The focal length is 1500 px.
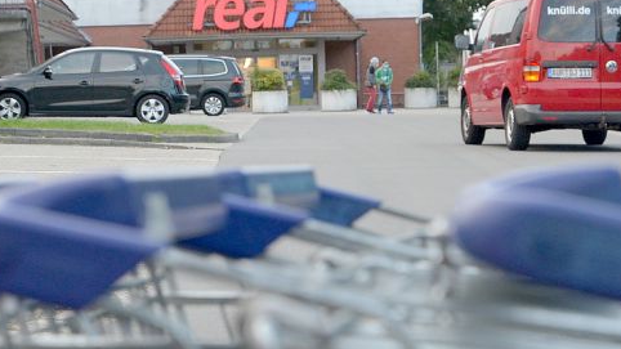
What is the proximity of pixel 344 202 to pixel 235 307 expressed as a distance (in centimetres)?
26

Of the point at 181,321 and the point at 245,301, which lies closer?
the point at 245,301

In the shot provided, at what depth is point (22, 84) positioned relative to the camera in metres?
29.4

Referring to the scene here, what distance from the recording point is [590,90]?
62.7ft

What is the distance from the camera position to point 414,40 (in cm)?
6237

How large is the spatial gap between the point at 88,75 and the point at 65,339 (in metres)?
28.0

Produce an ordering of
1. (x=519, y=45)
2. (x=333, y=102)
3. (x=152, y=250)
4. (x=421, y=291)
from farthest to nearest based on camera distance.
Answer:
(x=333, y=102), (x=519, y=45), (x=421, y=291), (x=152, y=250)

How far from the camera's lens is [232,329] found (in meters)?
2.37

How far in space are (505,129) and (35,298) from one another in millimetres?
19250

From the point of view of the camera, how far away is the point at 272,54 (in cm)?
6134

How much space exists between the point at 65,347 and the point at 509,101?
18.4 metres

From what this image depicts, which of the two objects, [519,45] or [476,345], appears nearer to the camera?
[476,345]

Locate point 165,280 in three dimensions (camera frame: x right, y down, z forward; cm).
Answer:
(-23, 17, 236)

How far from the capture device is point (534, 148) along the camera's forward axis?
2081 centimetres

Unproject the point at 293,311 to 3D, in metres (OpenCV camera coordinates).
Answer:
(-0.02, 0.14, 1.52)

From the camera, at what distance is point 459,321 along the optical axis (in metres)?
1.63

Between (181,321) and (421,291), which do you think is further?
(181,321)

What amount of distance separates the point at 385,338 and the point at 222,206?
1.15 ft

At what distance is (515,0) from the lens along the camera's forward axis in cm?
1992

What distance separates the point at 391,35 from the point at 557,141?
39.3m

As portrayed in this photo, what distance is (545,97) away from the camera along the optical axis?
19.1 meters

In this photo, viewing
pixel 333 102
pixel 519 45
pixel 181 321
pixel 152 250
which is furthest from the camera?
pixel 333 102

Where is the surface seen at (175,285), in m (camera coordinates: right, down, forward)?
(-0.21, 0.18, 2.38)
